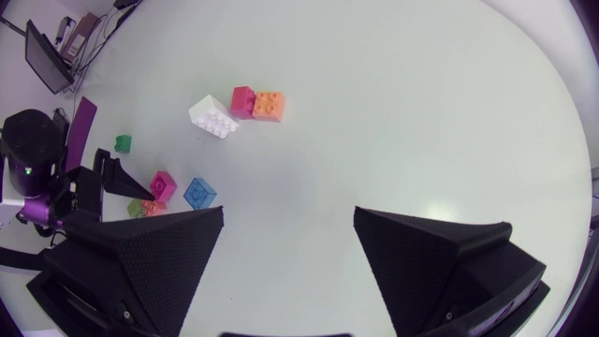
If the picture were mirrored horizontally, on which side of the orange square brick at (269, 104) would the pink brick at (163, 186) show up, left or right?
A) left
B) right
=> B
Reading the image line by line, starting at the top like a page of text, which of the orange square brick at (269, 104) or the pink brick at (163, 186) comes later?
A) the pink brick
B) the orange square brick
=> A
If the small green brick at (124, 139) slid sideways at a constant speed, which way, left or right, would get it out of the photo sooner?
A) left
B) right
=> A
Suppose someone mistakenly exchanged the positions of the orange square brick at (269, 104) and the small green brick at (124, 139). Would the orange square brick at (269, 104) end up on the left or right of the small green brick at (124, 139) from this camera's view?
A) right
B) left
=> B
